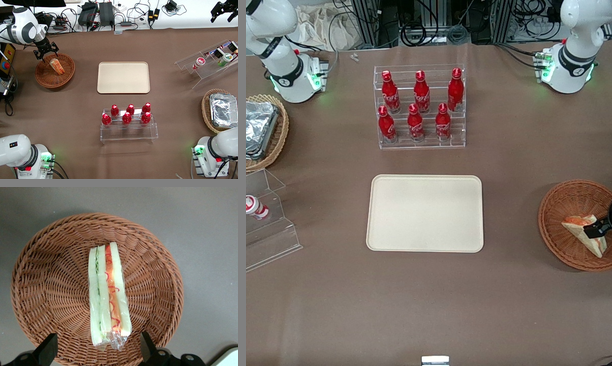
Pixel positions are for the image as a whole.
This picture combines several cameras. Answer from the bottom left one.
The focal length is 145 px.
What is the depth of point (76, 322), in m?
0.299
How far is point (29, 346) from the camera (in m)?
0.333
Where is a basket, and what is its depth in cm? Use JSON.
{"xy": [44, 288], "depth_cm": 28.0}
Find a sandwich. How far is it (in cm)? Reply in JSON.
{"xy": [107, 295], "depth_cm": 19.0}
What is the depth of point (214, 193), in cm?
24.9
